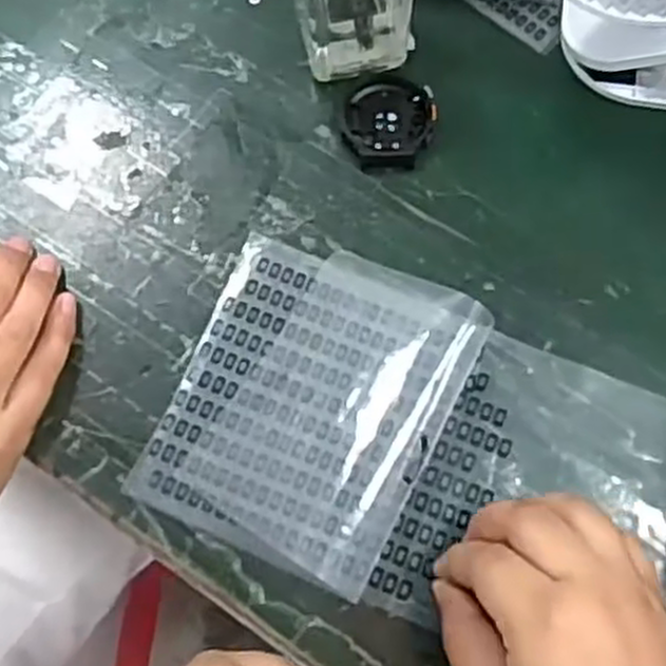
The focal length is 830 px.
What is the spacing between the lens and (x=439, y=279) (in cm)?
40.0

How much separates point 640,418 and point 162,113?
0.28 metres

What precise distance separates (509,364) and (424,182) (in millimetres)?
103

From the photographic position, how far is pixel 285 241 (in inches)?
16.02

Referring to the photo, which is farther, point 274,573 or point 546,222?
point 546,222

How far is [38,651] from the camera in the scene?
0.55 meters

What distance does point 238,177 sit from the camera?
420 mm

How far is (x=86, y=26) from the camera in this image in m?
0.45

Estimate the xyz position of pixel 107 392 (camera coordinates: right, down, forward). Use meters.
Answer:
(-0.104, 0.026, 0.392)

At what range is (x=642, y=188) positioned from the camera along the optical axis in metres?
0.42

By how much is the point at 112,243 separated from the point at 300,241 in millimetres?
94

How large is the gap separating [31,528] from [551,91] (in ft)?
1.29

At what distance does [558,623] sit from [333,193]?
0.741 feet

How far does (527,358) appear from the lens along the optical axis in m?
0.39

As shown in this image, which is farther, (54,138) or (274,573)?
(54,138)

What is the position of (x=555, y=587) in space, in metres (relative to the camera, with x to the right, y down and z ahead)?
(0.078, 0.087, 0.293)

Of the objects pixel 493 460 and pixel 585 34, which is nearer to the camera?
pixel 493 460

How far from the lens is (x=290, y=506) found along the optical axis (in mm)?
372

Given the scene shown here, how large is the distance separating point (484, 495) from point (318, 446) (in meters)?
0.08

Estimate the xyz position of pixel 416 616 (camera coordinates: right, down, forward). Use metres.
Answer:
(0.036, 0.117, 0.356)

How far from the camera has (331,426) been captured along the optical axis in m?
0.38
